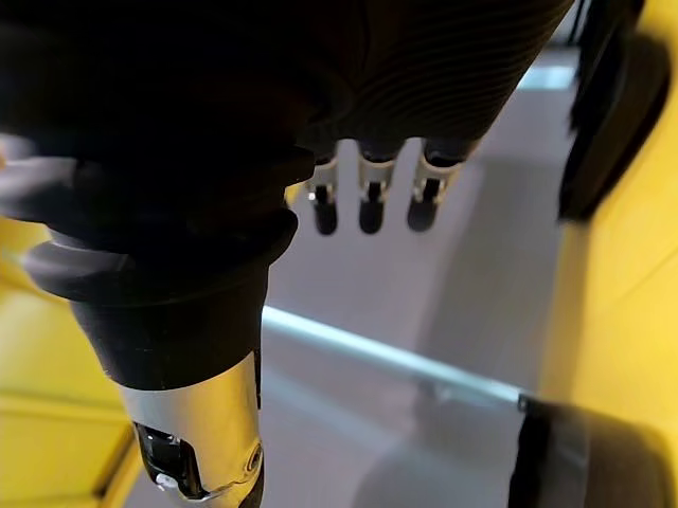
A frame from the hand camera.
> the point at (212, 423) or the point at (595, 297) nearer to camera
the point at (212, 423)
> What's the distance from my viewpoint to the point at (53, 183)?
5.0 cm
> From where this photo was taken, how far away is the point at (250, 308)?
7.6 cm
> How far apart are the point at (595, 297) and the point at (53, 183) in real space, point to point?
27.0 cm
